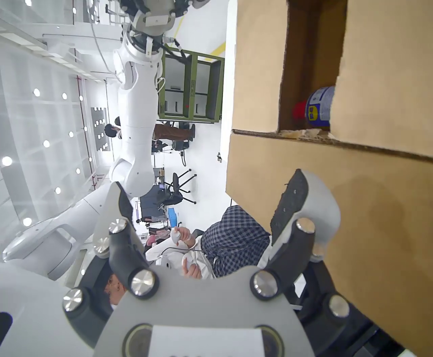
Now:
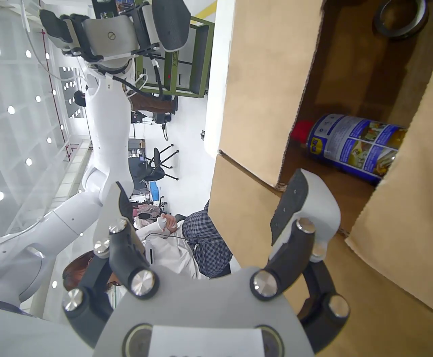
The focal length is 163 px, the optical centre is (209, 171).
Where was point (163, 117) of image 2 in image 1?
[182, 144]
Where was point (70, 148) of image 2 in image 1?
[96, 178]
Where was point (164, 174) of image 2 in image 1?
[182, 198]
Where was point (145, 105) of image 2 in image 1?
[166, 134]
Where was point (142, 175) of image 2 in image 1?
[162, 199]
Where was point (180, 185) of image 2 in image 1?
[198, 209]
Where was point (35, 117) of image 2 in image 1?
[67, 150]
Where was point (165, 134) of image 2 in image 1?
[183, 160]
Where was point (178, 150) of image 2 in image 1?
[195, 174]
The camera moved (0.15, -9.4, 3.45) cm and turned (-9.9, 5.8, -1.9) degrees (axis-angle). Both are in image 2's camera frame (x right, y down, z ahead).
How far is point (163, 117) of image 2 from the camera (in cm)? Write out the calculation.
Match in image 1: (182, 144)
Lens distortion: small
With the camera's turn undone = (182, 144) rotated by (9.9, -5.8, 1.9) degrees = (164, 112)
Parallax in y = 112 − 117 = -5 px, too small to triangulate
Estimated depth ≈ 313.8 cm
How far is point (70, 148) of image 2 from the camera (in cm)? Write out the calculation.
Match in image 1: (96, 178)
Lens distortion: small
With the camera's turn undone = (96, 178) rotated by (9.9, -5.8, 1.9) degrees = (69, 145)
Parallax in y = 145 − 148 = -3 px, too small to triangulate
Estimated depth ≈ 538.0 cm
